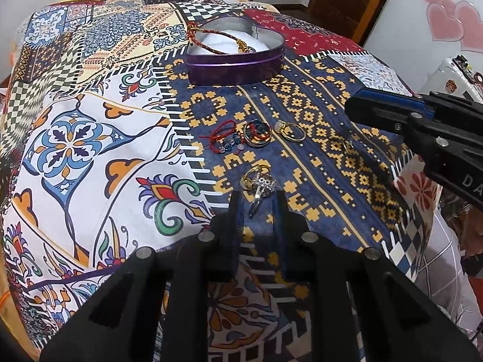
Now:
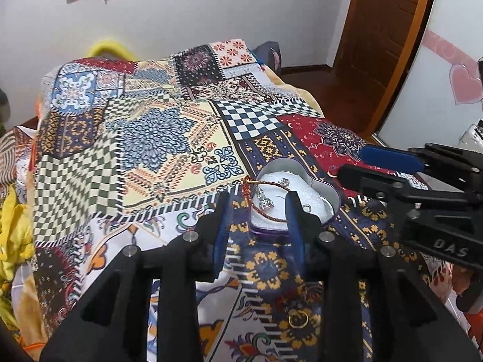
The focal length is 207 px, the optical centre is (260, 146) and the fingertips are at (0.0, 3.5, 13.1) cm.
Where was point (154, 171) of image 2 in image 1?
[108, 49]
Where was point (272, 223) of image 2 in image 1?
[211, 55]
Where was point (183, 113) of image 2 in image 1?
[142, 10]
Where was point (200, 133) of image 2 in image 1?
[155, 19]
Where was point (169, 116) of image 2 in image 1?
[129, 14]
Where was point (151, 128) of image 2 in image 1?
[111, 24]
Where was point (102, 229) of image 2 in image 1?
[51, 98]
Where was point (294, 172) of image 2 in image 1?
[240, 30]
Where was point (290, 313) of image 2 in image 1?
[228, 157]
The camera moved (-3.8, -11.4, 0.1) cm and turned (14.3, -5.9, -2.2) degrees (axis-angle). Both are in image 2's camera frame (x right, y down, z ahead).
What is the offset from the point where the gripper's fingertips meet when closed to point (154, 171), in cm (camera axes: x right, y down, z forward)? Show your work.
Same point in image 1: (108, 49)
Lens distortion: too large to triangulate
Estimated depth: about 24.6 cm
Right of the camera: about -14.0 cm
Down from the camera: about 3.3 cm
Offset = (right, down, depth) - fingertips = (-14.0, 3.3, 24.6) - (0.0, 3.5, 13.1) = (-14.0, -0.2, 11.5) cm
Between the fingers? no
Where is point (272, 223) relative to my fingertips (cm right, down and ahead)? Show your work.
Same point in image 1: (211, 55)
Lens distortion: too large to triangulate
Estimated depth: about 18.8 cm
Right of the camera: about 1.2 cm
Down from the camera: about 7.4 cm
Offset = (right, down, depth) - fingertips = (1.2, 7.4, 18.8) - (0.0, 3.5, 13.1) = (1.2, 3.9, 5.7) cm
Between the fingers? no
